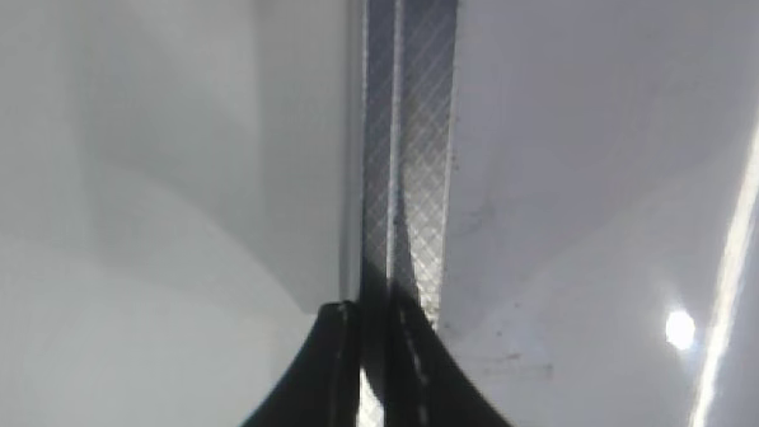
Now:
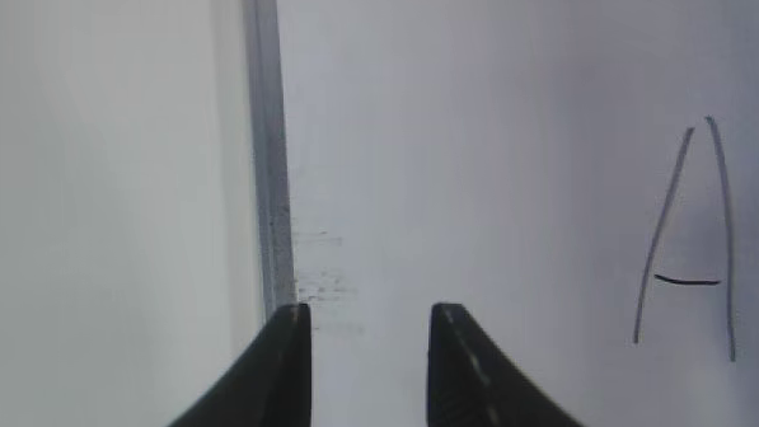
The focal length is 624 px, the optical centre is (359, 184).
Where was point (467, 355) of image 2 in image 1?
on the gripper
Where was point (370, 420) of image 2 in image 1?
out of view
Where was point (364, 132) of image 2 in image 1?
[647, 88]
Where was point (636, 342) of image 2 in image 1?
out of view
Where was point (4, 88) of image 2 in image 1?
out of view
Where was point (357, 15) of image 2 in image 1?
out of view
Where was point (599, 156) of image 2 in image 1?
out of view
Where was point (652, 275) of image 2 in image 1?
out of view
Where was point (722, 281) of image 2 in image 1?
out of view
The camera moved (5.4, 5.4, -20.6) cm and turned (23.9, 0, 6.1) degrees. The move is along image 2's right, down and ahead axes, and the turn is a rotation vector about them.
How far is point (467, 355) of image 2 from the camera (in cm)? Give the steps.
In image 1: it moves with the camera, so can't triangulate
Depth: about 9.5 cm
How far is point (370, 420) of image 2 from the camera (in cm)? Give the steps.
In image 1: out of view, so can't triangulate
Depth: about 32.2 cm
